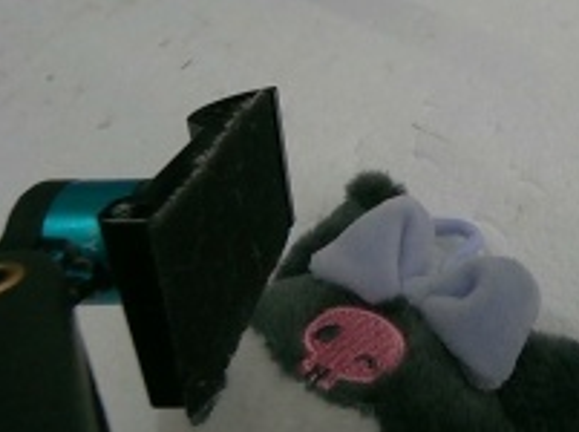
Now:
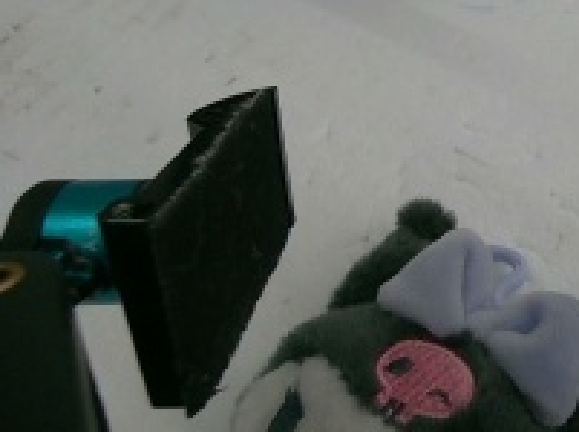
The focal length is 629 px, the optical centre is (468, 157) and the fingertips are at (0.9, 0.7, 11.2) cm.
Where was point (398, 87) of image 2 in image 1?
[356, 65]
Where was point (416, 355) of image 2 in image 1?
[346, 322]
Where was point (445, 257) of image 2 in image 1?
[381, 224]
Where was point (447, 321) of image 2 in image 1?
[381, 287]
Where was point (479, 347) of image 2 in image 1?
[413, 312]
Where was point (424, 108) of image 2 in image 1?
[382, 85]
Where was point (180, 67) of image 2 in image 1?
[134, 53]
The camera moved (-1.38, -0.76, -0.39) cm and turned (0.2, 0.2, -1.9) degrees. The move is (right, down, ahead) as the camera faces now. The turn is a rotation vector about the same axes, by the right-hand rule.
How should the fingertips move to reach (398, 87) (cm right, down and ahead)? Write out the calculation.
Match in image 1: (356, 65)
Lens distortion: small
Without the rotation = (356, 65) rotated by (-0.2, -0.2, 1.9) degrees = (357, 63)
Disparity in x = 357 - 398 = -41 px
Pixels from centre = 357 - 468 = -111 px
Depth = (focal length × move right - pixels from centre × move ahead) / disparity = (629 × (-1.38) - (-111) × (-0.39)) / (-41) = (-868.02 - 43.29) / (-41) = -911.31 / (-41) = 22.2 cm
Right of the camera = (x - centre x) × depth / focal length = (398 - 468) × 22.2 / 629 = -2.5 cm
Down from the camera = (y - centre y) × depth / focal length = (87 - 157) × 22.2 / 629 = -2.5 cm
From the fingertips = (right, down, depth) - fingertips = (-2.5, -2.5, 22.2) - (0.9, 0.7, 11.2) = (-3.4, -3.2, 11.0) cm
Between the fingers? no
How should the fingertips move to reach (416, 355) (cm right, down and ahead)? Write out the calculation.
Match in image 1: (346, 322)
Lens distortion: small
Without the rotation = (346, 322) rotated by (-0.2, -0.2, 1.9) degrees = (338, 320)
Disparity in x = 338 - 416 = -78 px
Pixels from centre = 338 - 468 = -130 px
Depth = (focal length × move right - pixels from centre × move ahead) / disparity = (629 × (-1.38) - (-130) × (-0.39)) / (-78) = (-868.02 - 50.7) / (-78) = -918.72 / (-78) = 11.8 cm
Right of the camera = (x - centre x) × depth / focal length = (416 - 468) × 11.8 / 629 = -1.0 cm
Down from the camera = (y - centre y) × depth / focal length = (355 - 157) × 11.8 / 629 = 3.7 cm
From the fingertips = (right, down, depth) - fingertips = (-1.0, 3.7, 11.8) - (0.9, 0.7, 11.2) = (-1.9, 3.0, 0.6) cm
Between the fingers? no
